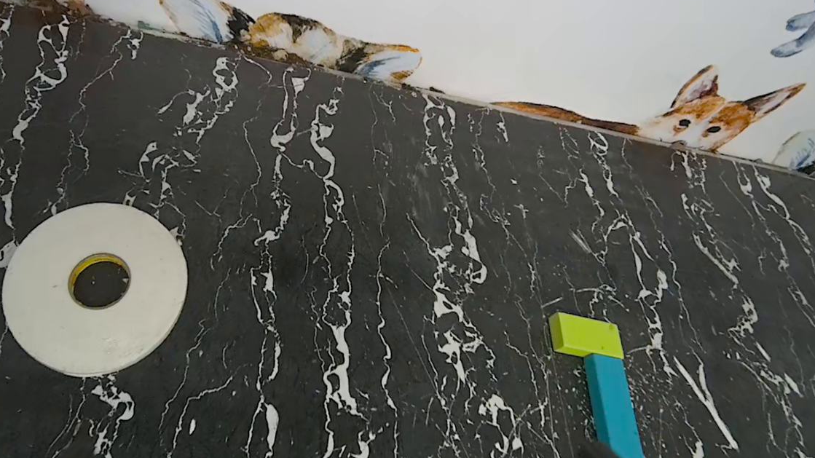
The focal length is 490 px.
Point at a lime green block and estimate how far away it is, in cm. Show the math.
Pixel: (583, 336)
Opposite edges: (551, 331), (620, 343)
Apparent size = sqrt((620 - 551)**2 + (343 - 331)**2) = 70 px
Physical size ~ 6.3 cm
Distance from the camera = focal length * physical size / apparent size = 490 * 6.3 / 70 = 44.1 cm
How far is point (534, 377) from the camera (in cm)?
41.1
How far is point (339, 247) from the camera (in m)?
0.43
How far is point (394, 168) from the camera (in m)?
0.49
